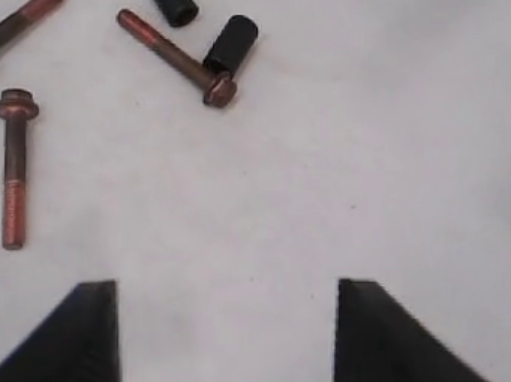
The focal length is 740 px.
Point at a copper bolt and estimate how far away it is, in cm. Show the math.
Pixel: (15, 107)
Opposite edges: (16, 89), (16, 249)
Span in pixels = 249 - 89 = 160 px
Physical span ≈ 7.5 cm
Distance = focal length × physical span / span in pixels = 740 × 7.5 / 160 = 34.7 cm
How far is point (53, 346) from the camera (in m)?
0.093
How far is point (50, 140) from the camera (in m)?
0.353
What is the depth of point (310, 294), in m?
0.340
